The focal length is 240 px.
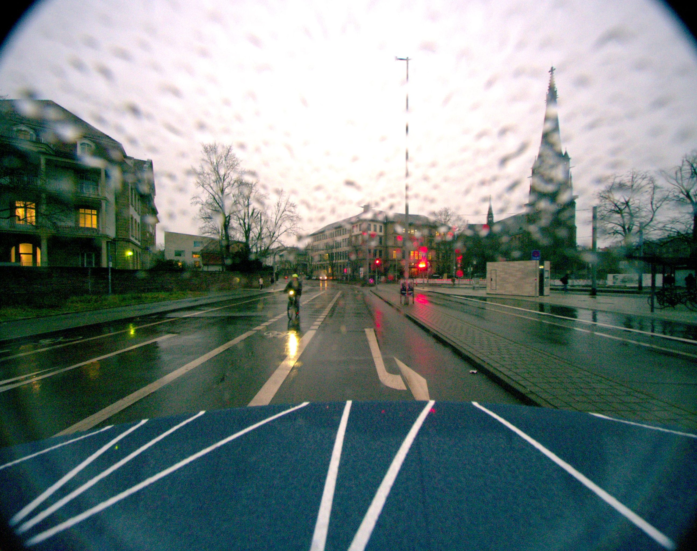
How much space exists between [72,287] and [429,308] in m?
27.8

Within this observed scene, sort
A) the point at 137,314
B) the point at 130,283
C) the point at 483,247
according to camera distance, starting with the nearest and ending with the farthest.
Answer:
the point at 137,314
the point at 130,283
the point at 483,247

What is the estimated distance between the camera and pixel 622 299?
16.9 metres

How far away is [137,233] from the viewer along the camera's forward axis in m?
37.2

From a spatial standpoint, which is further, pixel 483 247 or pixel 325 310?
pixel 483 247

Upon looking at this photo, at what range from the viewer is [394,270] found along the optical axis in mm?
71299

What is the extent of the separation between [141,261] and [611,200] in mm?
81559

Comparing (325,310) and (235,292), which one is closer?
(325,310)

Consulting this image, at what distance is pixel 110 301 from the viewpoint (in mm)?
14629

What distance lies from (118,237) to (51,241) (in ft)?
18.7

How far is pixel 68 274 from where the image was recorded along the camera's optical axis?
65.1ft

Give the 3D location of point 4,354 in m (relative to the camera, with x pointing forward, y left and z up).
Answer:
(5.98, 8.45, -1.85)

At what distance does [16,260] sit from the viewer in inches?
1072

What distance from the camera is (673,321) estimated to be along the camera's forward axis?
921 centimetres

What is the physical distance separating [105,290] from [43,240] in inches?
602

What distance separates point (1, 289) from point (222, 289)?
15435 mm

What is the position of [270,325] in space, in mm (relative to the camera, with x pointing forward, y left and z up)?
(8732, 2813, -1699)

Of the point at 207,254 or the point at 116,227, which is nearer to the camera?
the point at 116,227

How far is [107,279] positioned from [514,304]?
34.4 m

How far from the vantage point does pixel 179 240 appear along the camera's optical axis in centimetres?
7694

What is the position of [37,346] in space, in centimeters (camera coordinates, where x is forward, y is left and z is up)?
(669, 855, -187)

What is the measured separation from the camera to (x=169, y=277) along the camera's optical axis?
2470cm

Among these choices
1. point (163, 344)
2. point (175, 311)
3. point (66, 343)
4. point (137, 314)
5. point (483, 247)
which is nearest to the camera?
point (163, 344)
